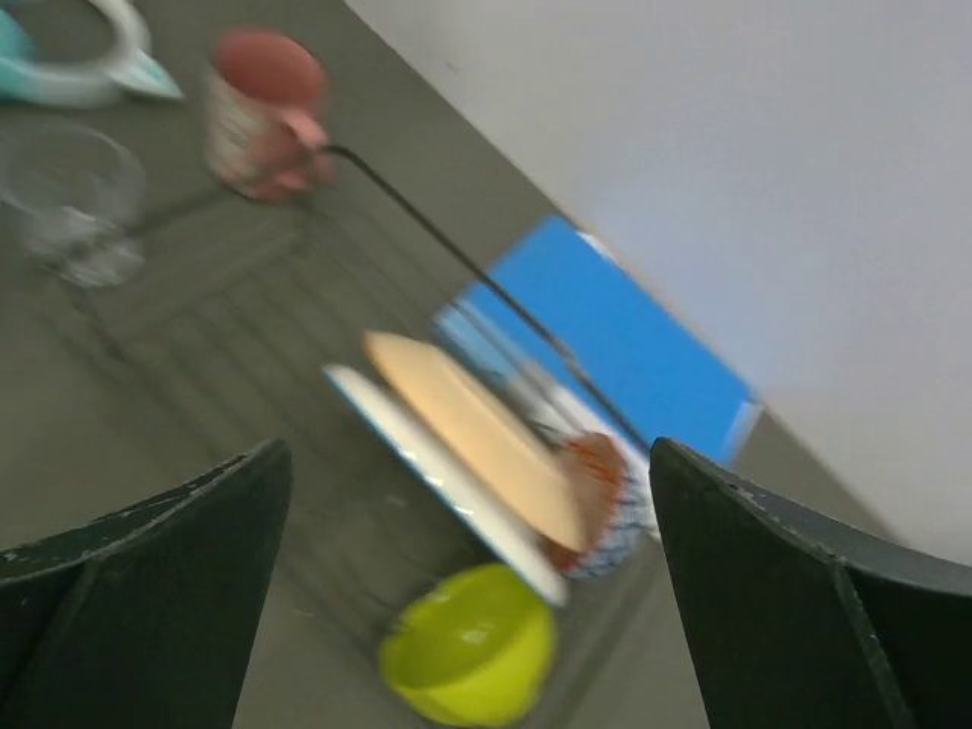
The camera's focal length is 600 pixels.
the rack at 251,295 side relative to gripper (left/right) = left
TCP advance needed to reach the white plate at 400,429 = 9.2 cm
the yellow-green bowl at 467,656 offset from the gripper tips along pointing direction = 1.9 cm
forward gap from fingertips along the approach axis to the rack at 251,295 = 29.5 cm
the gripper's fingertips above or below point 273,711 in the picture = above
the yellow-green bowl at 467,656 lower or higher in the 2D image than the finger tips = lower
